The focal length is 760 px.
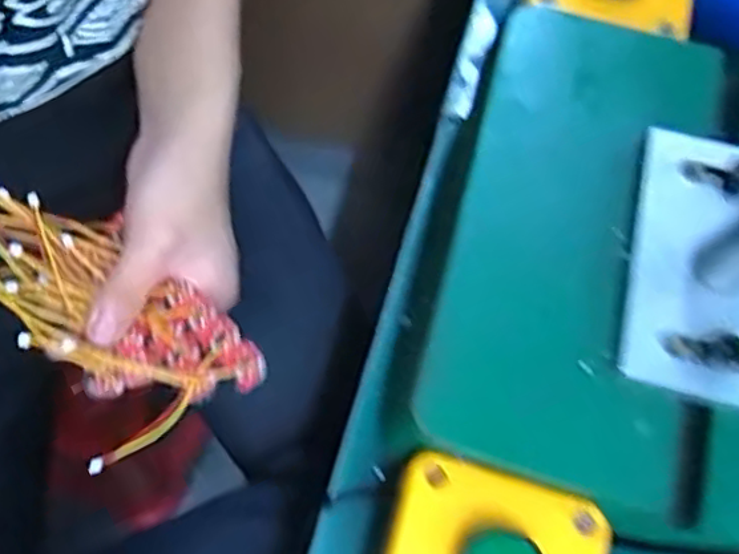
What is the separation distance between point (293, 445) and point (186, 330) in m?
0.156

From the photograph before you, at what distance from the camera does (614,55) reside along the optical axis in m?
0.334

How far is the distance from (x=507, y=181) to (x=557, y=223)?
26 mm

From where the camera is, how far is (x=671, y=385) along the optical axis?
281 mm

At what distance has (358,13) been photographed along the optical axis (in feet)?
3.494

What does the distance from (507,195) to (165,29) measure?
0.693 ft

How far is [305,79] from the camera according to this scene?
1.122 metres

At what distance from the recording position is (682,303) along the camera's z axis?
28.5 centimetres

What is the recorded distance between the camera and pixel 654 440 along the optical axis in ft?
0.919

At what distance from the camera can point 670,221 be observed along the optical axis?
0.298 m

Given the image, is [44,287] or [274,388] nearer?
[44,287]

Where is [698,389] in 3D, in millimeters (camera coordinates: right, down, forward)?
(109, 39, 280)

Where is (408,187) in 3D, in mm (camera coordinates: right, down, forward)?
(46, -121, 1067)

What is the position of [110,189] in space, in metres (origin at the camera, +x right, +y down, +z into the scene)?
(-0.163, -0.055, 0.455)

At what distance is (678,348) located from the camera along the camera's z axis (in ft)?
0.925

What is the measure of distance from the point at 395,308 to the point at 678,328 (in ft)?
0.388

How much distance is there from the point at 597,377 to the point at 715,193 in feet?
0.271

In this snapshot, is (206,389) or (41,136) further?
(41,136)

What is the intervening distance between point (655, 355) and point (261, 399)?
0.957 ft

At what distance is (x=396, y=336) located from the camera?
1.142 feet

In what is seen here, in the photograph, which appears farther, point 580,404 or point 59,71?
point 59,71

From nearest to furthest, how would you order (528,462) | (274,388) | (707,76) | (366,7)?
(528,462) → (707,76) → (274,388) → (366,7)

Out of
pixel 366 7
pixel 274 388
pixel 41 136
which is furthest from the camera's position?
pixel 366 7
